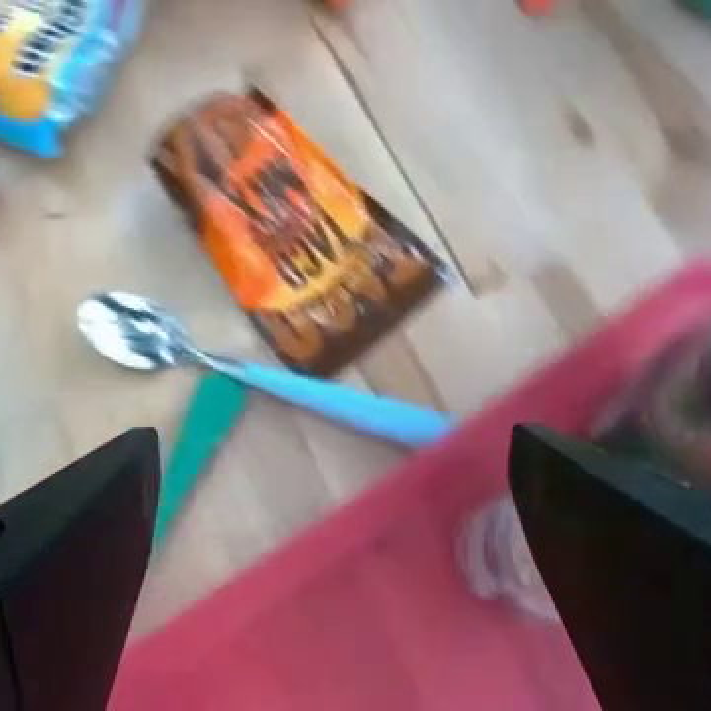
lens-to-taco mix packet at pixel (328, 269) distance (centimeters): 27.0
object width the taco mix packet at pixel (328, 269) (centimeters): 6.8
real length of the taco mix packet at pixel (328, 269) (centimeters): 12.1
